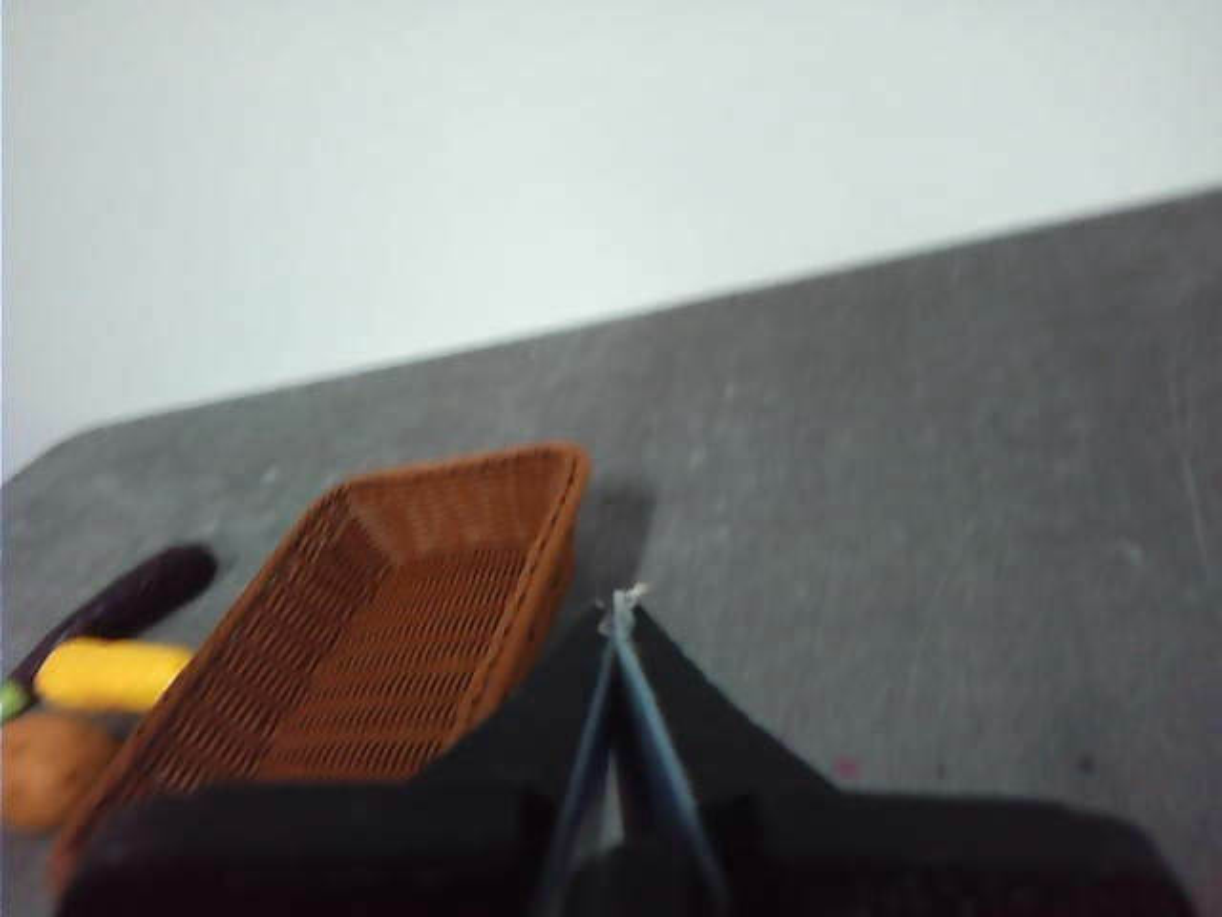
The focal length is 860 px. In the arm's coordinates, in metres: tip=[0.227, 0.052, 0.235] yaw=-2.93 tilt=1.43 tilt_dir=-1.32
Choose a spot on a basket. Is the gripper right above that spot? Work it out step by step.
Basket: pixel (365, 633)
Where the gripper would land: below the picture
Offset right in the picture ≈ -0.218 m
Offset up in the picture ≈ 0.289 m
Picture right, in the arm's axes = (cos(yaw), sin(yaw)) = (cos(-2.93), sin(-2.93)) = (-0.978, -0.210)
Picture up, in the arm's axes = (-sin(yaw), cos(yaw)) = (0.210, -0.978)
Move = offset right × picture right + offset up × picture up = -0.218 × (-0.978, -0.210) + 0.289 × (0.210, -0.978) = (0.274, -0.237) m
Target = tip + move = (0.227, 0.052) + (0.274, -0.237) = (0.501, -0.185) m
Length of the move = √(0.274² + (-0.237)²) = 0.362 m
Lined up (within 0.02 m)? 0.362 ≥ 0.02, so no
